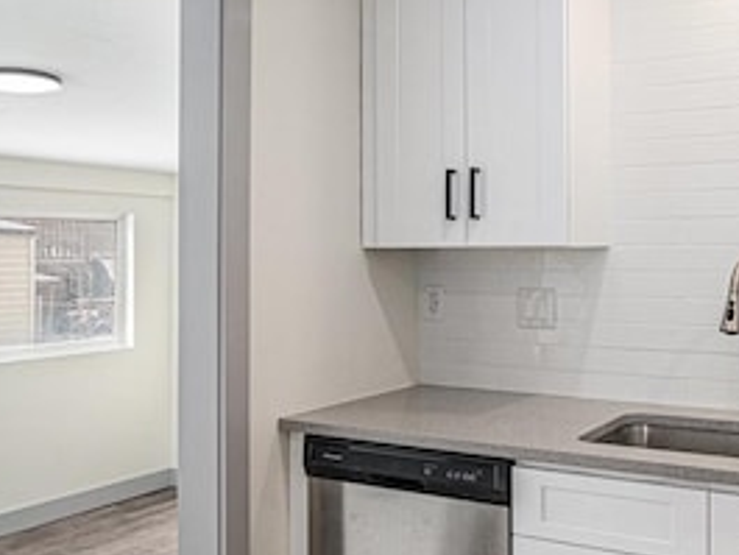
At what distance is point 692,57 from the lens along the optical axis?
8.09ft

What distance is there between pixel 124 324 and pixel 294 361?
4161 millimetres

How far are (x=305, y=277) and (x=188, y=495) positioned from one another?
661mm

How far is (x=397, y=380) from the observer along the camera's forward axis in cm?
299

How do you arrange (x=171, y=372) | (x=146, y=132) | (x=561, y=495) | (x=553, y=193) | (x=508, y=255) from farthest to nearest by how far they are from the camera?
(x=171, y=372) > (x=146, y=132) > (x=508, y=255) > (x=553, y=193) > (x=561, y=495)

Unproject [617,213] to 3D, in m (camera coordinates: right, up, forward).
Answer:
(0.77, 0.20, 2.64)

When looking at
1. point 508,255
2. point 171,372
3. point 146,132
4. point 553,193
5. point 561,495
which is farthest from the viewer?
point 171,372

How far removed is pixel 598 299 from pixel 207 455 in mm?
1219

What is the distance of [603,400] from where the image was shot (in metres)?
2.66

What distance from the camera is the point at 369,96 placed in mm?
2790

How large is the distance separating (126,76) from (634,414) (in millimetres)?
2511

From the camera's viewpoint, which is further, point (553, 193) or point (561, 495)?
point (553, 193)

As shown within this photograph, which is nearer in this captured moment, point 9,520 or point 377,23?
point 377,23

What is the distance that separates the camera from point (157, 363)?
656 cm

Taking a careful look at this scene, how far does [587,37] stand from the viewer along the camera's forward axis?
8.16ft

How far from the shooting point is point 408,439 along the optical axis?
7.42 feet

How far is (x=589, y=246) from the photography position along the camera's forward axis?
8.37ft

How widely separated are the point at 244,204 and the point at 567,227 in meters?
0.87

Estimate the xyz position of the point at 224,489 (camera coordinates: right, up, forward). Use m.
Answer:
(-0.35, -0.54, 2.36)

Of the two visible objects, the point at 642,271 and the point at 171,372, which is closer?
the point at 642,271

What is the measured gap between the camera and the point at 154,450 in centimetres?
636

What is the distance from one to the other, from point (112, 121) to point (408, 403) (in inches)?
104

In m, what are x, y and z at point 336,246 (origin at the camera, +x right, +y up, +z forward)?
(-0.09, 0.10, 2.75)
